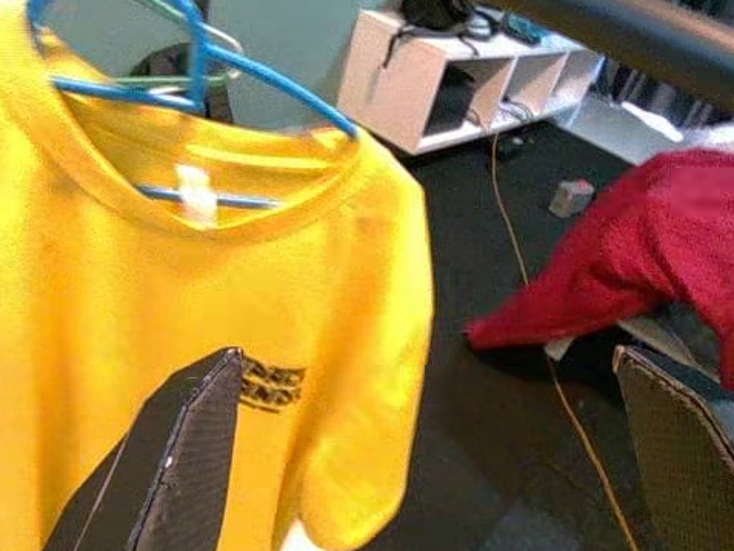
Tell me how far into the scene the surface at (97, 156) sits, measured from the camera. Looks like 28.5 centimeters.
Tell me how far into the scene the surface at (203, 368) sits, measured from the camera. Looks like 9.7 centimeters.
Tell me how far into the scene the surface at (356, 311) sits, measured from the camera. Looks like 38.6 centimeters.
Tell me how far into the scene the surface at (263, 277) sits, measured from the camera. Looks like 35.1 centimeters.
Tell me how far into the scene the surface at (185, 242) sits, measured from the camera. Looks like 32.3 centimeters.
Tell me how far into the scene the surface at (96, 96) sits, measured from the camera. Looks like 28.1 centimeters.
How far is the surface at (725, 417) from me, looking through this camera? Roughly 8.3 centimeters from the viewpoint.
